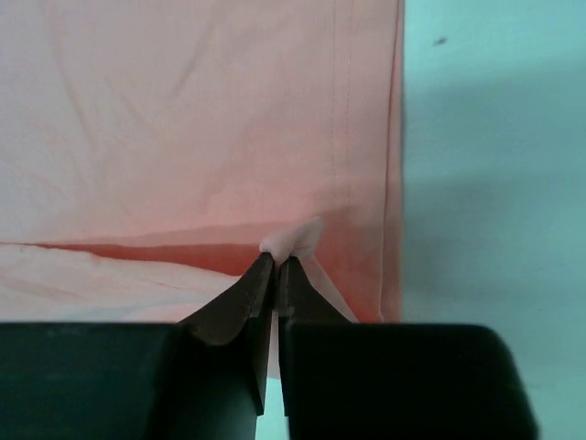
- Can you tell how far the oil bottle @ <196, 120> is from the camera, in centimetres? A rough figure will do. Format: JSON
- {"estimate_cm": null}
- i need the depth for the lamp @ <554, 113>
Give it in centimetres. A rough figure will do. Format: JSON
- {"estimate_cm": null}
